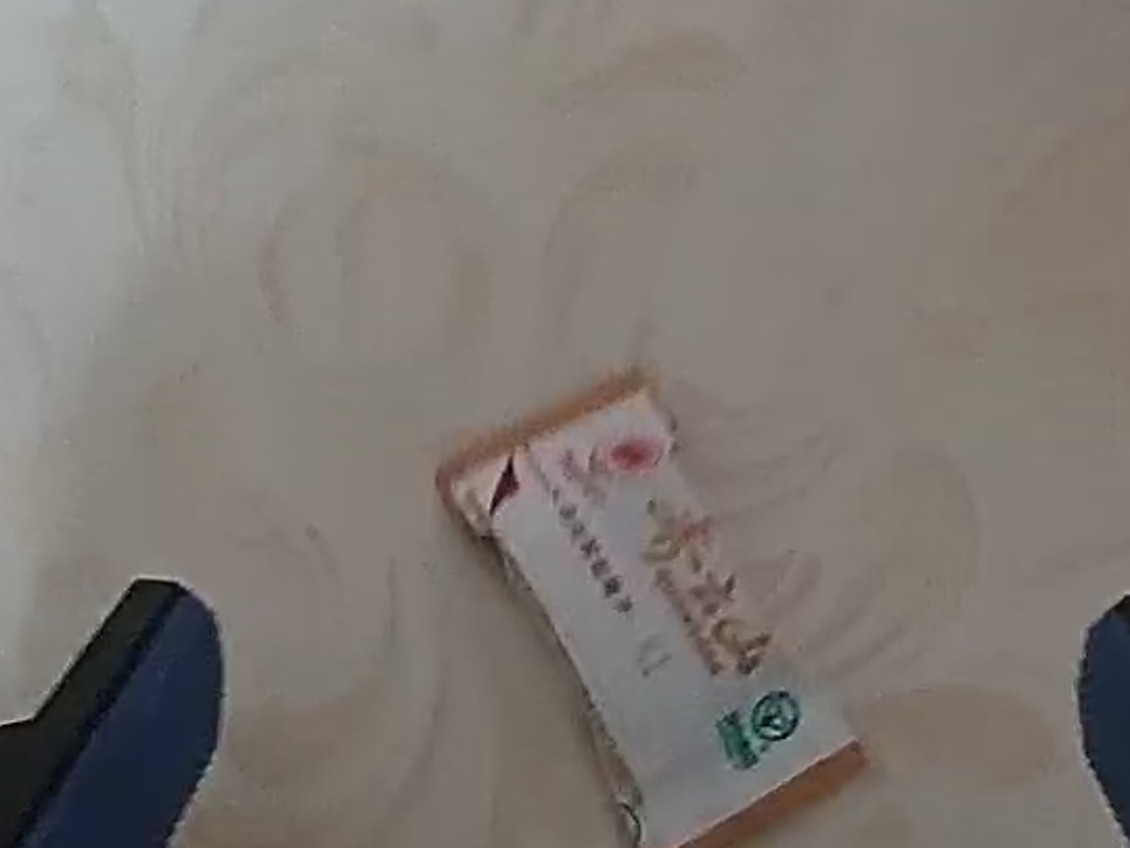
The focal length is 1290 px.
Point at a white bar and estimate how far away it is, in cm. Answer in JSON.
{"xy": [658, 639], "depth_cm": 14.5}
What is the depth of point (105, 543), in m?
0.14
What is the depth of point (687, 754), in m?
0.14
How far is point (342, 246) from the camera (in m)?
0.17
